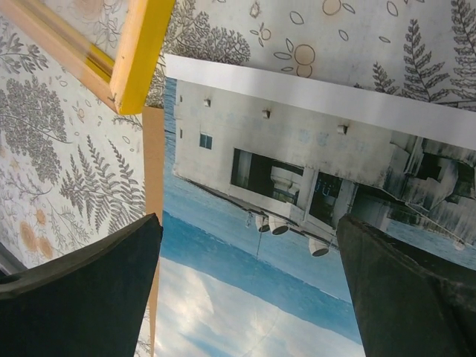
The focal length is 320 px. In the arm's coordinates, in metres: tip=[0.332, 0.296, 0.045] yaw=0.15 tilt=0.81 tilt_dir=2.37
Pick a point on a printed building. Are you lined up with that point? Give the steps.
Printed building: pixel (306, 166)
Going straight down, the gripper lands at: (283, 201)
Gap right in the image ~ 0.013 m
Gap up in the image ~ 0.020 m
Image right, in the arm's axes = (cos(yaw), sin(yaw)) = (cos(0.15), sin(0.15)) = (0.989, 0.149)
Image up, in the arm's axes = (-sin(yaw), cos(yaw)) = (-0.149, 0.989)
Move = gap right * image right + gap up * image up = 0.013 * (0.989, 0.149) + 0.020 * (-0.149, 0.989) = (0.010, 0.022) m
New position = tip + move = (0.332, 0.296) + (0.010, 0.022) = (0.342, 0.318) m
Distance to move = sqrt(0.010**2 + 0.022**2) = 0.024 m
Lined up (within 0.02 m)? 0.024 >= 0.02, so no
